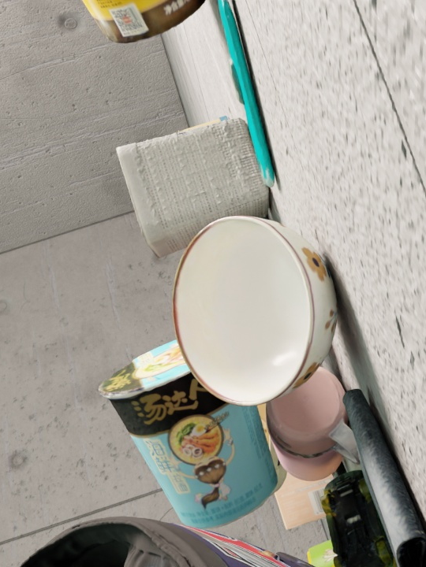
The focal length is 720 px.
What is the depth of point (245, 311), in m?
0.418
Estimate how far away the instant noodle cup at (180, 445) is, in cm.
52.8
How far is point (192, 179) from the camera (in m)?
0.605
